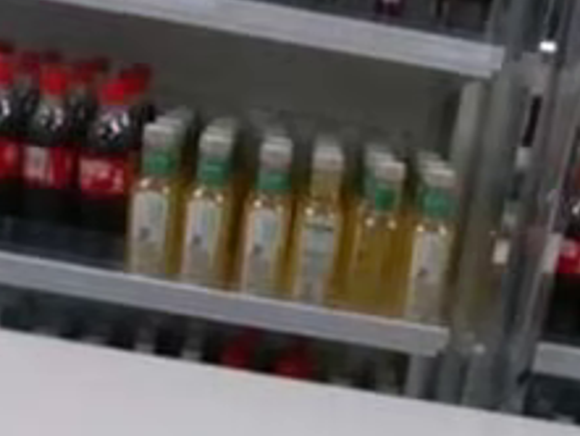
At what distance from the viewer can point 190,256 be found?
112.0cm

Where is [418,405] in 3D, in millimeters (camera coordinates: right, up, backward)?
(95, -139, -628)

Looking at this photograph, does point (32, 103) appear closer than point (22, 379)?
No

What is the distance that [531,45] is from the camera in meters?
1.025

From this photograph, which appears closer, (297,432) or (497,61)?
(297,432)

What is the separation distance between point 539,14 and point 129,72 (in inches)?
22.27

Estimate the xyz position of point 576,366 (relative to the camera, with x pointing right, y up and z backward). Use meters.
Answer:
(0.374, -0.194, -1.115)

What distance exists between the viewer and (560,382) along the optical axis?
4.381 feet

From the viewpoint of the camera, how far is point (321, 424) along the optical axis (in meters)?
0.567

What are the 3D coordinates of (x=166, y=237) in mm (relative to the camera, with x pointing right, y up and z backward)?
(-158, -28, -1116)

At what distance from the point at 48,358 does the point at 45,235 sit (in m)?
0.551

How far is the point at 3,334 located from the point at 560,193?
2.108ft

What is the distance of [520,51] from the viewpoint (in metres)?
1.046

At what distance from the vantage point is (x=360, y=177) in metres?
1.182

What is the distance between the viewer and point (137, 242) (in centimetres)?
112.0

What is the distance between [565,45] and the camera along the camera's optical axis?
38.66 inches

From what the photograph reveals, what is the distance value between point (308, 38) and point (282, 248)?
0.857ft

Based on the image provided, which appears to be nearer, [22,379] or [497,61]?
[22,379]

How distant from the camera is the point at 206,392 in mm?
588

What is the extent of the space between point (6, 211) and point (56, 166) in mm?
91

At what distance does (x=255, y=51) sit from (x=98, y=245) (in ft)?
1.477
